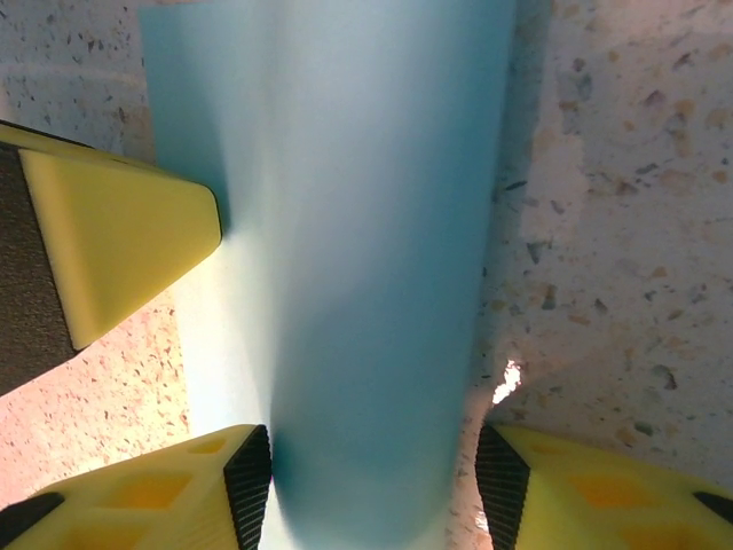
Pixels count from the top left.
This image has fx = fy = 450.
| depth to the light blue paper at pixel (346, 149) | 8 cm. |
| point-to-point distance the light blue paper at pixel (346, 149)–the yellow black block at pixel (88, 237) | 5 cm. |
